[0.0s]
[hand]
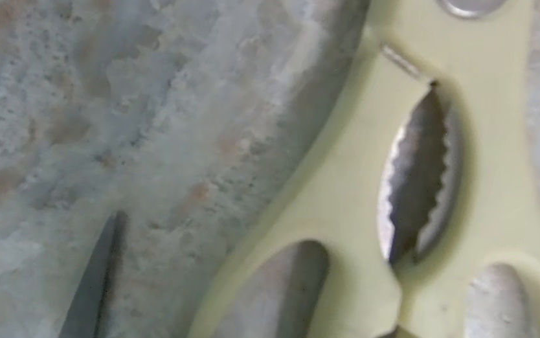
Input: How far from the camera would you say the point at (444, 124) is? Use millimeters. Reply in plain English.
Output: The camera's distance to the point at (444, 124) comes out to 96mm.
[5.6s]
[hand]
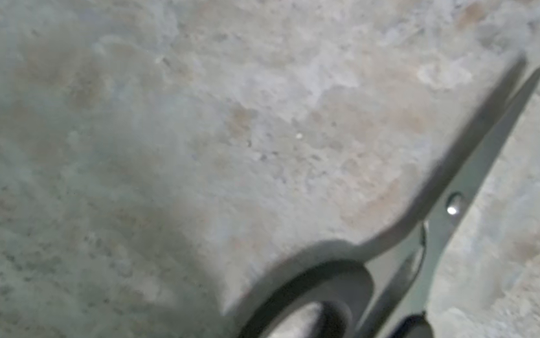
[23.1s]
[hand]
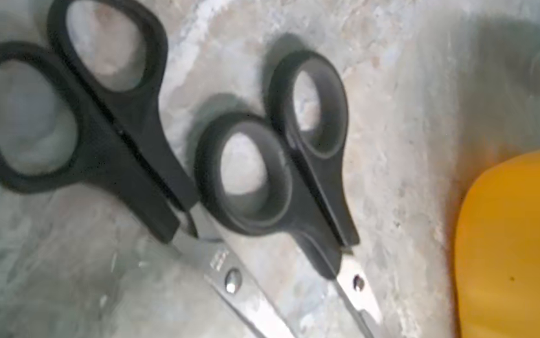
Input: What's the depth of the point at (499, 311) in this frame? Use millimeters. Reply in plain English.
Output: The point at (499, 311) sits 198mm from the camera.
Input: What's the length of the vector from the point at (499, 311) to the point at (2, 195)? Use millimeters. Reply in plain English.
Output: Between the point at (499, 311) and the point at (2, 195), the distance is 190mm.
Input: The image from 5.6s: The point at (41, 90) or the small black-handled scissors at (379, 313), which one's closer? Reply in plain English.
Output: Depth-wise, of the small black-handled scissors at (379, 313) and the point at (41, 90), the nearer is the point at (41, 90).
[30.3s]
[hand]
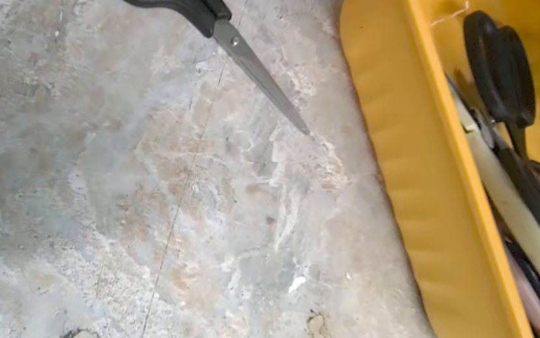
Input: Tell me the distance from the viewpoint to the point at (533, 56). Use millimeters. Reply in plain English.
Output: Measured from the camera, the point at (533, 56) is 330mm away.
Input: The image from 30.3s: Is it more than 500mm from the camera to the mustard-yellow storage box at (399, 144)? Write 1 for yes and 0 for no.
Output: 0
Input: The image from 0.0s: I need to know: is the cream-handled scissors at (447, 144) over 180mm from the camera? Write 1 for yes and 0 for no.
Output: 0
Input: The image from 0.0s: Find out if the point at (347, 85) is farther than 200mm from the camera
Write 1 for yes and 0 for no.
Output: 0
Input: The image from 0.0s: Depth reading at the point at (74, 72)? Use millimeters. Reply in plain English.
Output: In camera coordinates, the point at (74, 72) has a depth of 81mm.
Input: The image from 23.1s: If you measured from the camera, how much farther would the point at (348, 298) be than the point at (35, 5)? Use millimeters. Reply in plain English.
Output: The depth gap between the point at (35, 5) and the farther point at (348, 298) is 72mm.
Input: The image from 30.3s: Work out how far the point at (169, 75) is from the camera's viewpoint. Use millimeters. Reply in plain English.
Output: The estimated depth of the point at (169, 75) from the camera is 216mm.
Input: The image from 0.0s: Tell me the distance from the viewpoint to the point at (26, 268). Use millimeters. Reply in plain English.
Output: The estimated depth of the point at (26, 268) from the camera is 87mm.
